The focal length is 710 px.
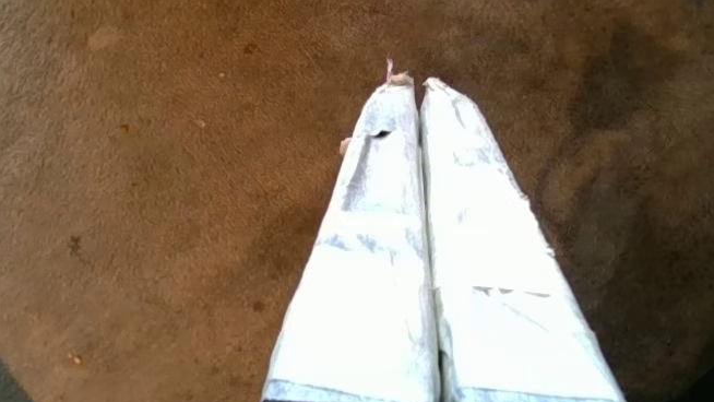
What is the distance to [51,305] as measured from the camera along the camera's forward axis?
59.9cm

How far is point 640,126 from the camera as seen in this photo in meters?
0.584

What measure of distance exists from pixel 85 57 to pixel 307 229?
0.777ft

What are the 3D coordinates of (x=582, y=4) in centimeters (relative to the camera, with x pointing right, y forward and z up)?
(18.7, 57.7, 16.3)

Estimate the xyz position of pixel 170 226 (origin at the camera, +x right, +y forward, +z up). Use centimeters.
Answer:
(-15.6, 59.3, -2.1)

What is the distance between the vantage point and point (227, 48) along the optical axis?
0.582m

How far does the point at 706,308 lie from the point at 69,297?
53.2 cm

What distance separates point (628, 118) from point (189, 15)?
37.6cm

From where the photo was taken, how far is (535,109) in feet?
1.915

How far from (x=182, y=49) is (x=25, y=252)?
0.711 feet

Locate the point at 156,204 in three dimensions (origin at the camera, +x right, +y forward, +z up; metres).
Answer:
(-0.168, 0.592, -0.003)

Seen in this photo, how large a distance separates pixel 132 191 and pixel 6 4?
0.193 metres

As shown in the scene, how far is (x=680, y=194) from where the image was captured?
1.929ft

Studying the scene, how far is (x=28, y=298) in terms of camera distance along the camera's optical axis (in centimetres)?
59.9

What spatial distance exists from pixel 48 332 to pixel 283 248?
0.211 metres

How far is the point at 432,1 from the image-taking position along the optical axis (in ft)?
1.896

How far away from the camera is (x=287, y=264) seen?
23.44 inches

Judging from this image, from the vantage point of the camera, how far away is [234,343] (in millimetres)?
600
